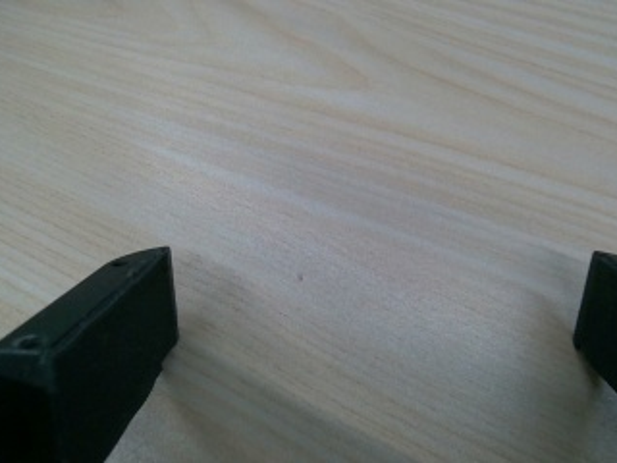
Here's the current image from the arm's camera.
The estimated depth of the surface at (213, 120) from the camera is 130 millimeters.
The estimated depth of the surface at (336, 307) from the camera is 103 millimeters.
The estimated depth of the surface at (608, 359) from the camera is 74 millimeters.
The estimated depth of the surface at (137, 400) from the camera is 71 millimeters.
